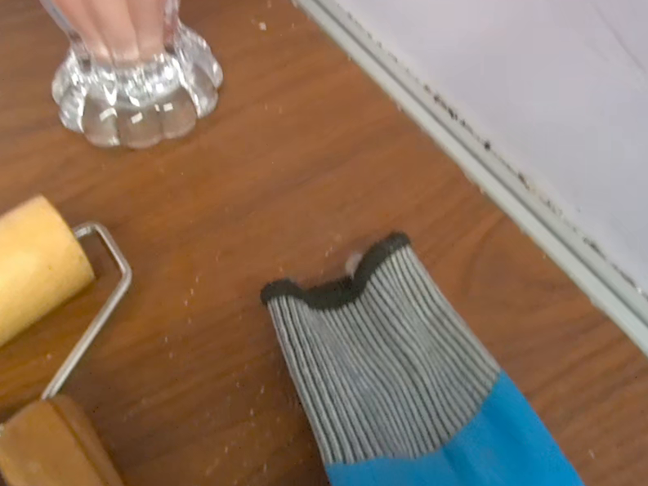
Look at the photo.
Which object has the greater depth, point (359, 241) or point (403, 362)?
Answer:
point (359, 241)
Which object has the greater depth, point (13, 457) or point (151, 122)?
Answer:
point (151, 122)
How far back from the lens is point (547, 293)?
Answer:
26.7 centimeters
distance point (601, 220) and point (311, 239)
Answer:
14.4 centimeters
What's the distance from my viewpoint to point (601, 220)?
Answer:
28.8 centimeters
Point (311, 239) is how far from the camera?
Answer:
26.5 centimeters
If you measured straight from point (547, 293) to point (151, 122) with a ruler, what would you get?
Answer:
21.2 centimeters
